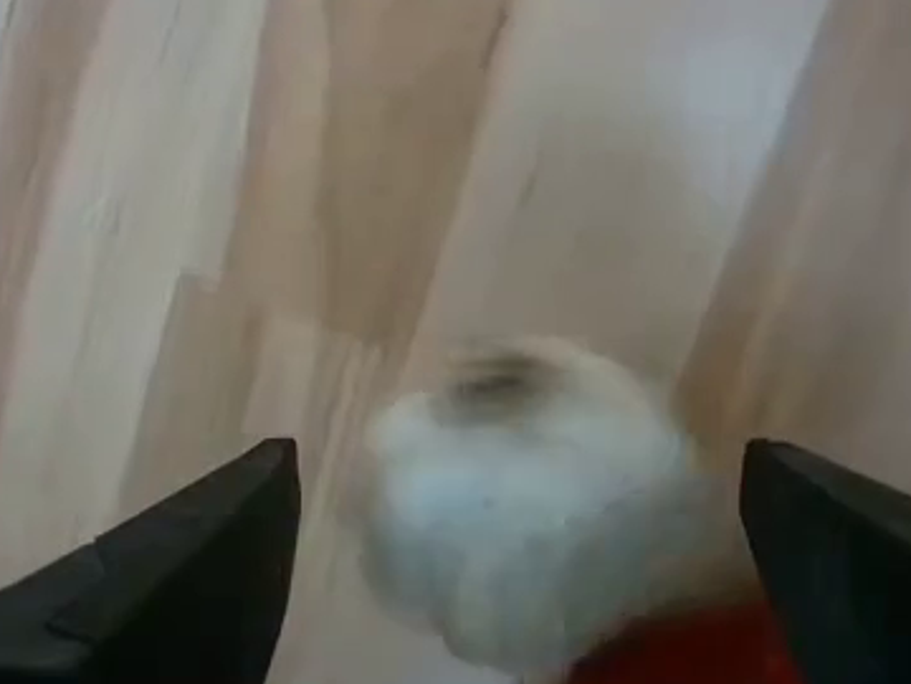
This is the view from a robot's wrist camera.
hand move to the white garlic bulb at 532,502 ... right by 3 mm / down by 14 mm / forward by 14 mm
